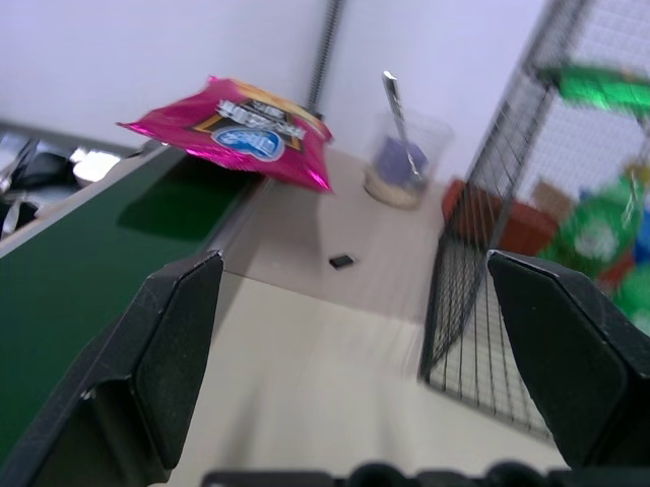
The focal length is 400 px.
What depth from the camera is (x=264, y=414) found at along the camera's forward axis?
235mm

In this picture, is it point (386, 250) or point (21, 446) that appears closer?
point (21, 446)

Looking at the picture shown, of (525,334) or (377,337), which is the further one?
(377,337)

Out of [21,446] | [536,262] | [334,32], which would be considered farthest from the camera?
[334,32]

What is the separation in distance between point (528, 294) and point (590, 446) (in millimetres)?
30

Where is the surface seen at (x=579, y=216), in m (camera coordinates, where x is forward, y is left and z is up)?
(0.386, -0.246, 0.027)

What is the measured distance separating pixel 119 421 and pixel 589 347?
0.252ft

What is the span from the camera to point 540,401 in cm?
8.3

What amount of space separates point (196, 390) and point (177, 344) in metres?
0.017

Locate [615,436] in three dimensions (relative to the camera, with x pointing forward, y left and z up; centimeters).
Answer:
(6.4, -4.7, -3.1)

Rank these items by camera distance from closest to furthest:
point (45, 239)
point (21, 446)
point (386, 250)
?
point (21, 446)
point (45, 239)
point (386, 250)

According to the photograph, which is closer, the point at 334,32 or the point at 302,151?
the point at 302,151

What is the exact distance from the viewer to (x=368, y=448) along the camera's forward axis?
232mm

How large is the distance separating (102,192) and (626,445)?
0.275 m

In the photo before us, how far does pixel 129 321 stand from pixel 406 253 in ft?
1.282

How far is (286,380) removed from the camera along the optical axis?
260mm

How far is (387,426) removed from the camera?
0.816 feet

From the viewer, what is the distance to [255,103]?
0.335m

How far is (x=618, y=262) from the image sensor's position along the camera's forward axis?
36.9cm

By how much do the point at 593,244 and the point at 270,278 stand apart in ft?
0.992

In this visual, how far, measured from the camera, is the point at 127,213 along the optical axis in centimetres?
23.8

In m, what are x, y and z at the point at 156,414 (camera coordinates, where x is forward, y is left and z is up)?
(0.064, 0.027, -0.027)

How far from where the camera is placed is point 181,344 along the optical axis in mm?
74
